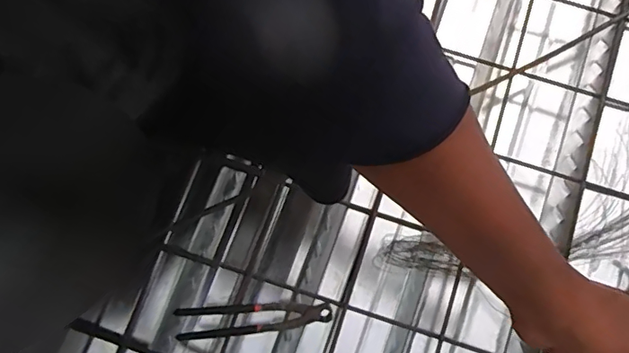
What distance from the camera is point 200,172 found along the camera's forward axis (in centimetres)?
84.6

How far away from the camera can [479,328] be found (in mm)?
906

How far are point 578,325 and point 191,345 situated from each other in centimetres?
70.9

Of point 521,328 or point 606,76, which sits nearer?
point 521,328

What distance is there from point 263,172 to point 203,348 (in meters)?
0.33

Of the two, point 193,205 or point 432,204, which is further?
point 193,205

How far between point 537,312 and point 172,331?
2.101ft

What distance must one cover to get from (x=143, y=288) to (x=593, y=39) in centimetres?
91.8

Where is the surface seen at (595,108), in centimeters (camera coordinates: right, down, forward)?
(49.5, -12.0, 87.5)

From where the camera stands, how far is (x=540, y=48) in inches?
40.51

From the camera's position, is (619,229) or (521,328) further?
(619,229)

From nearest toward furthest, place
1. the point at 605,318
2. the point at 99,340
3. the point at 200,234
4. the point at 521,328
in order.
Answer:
the point at 605,318
the point at 521,328
the point at 99,340
the point at 200,234

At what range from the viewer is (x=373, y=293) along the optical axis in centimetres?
79.7

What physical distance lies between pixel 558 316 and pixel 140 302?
0.65 metres

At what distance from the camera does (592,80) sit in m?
0.92

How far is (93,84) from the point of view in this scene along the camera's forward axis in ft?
1.06

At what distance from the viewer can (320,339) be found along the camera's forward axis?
30.70 inches

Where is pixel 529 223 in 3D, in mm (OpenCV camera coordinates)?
(148, 32, 341)

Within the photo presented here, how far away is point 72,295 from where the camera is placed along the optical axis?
0.80 meters

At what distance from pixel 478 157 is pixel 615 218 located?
24.09 inches

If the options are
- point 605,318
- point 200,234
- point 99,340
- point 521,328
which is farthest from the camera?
point 200,234

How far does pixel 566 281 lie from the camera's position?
0.34 metres

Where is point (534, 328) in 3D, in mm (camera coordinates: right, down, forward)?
(160, 111, 360)
